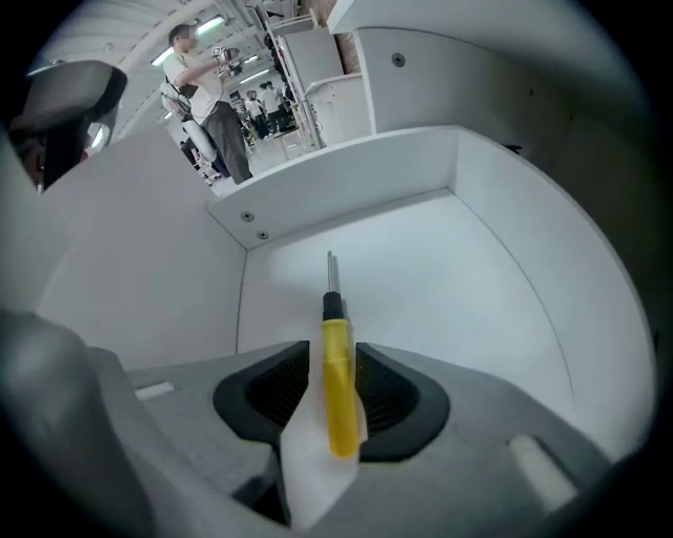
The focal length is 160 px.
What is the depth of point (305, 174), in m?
0.132
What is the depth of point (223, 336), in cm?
13.0
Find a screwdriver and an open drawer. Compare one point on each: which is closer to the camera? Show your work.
Screwdriver: pixel (337, 378), depth: about 9.0 cm
Open drawer: pixel (453, 283), depth: about 12.0 cm
Depths: 9.0 < 12.0
Closer to the camera: screwdriver
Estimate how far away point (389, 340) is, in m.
0.114
